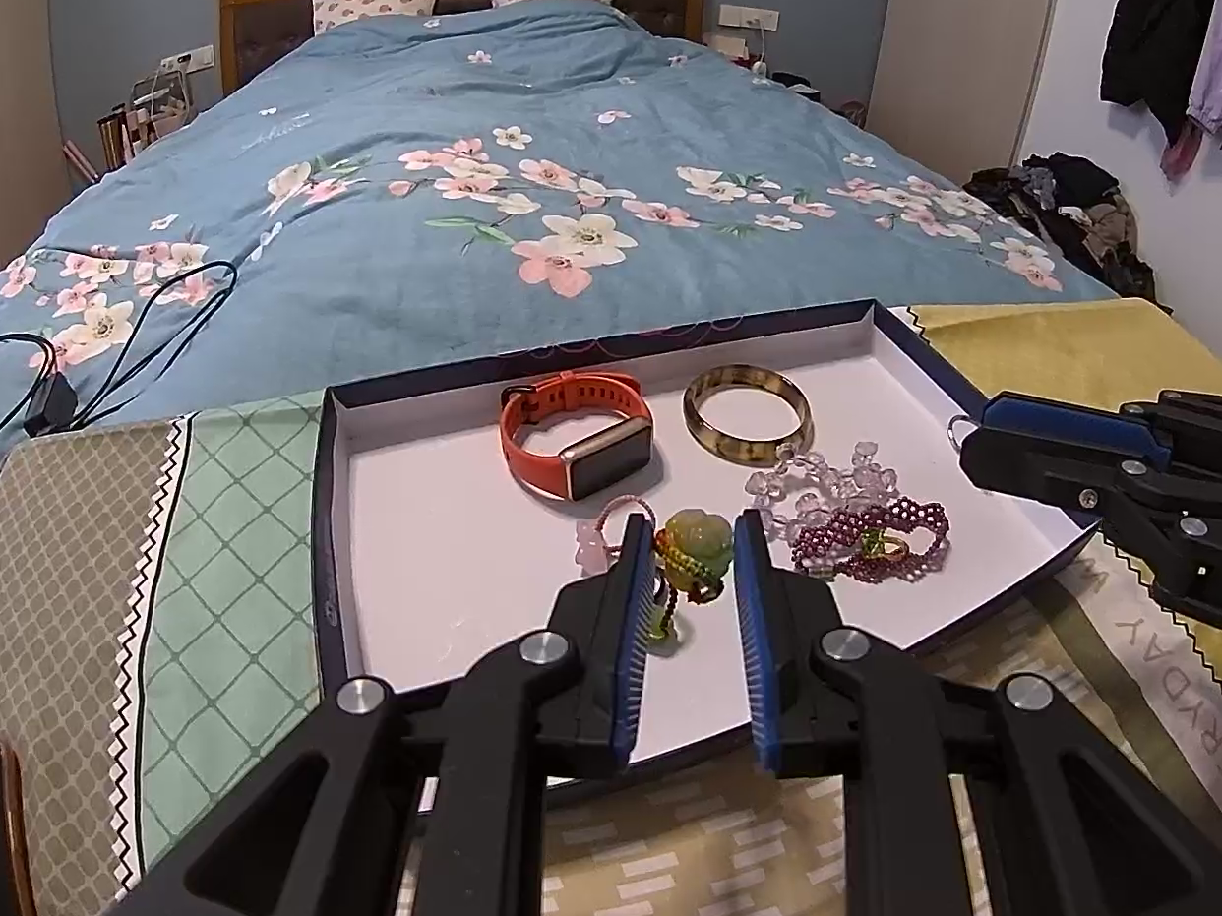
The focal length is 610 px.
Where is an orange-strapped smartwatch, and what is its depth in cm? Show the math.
Pixel: (611, 454)
Edge pixels: (503, 454), (651, 414)
Span in the image = √((651 − 503)² + (454 − 414)²) = 153 px
Actual span ≈ 6.3 cm
Distance = focal length × actual span ÷ span in the image = 610 × 6.3 ÷ 153 = 25.1 cm
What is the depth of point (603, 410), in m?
0.287
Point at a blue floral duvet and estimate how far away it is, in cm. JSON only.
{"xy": [414, 192], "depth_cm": 56.5}
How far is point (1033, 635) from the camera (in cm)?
20.6
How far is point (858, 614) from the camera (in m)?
0.212
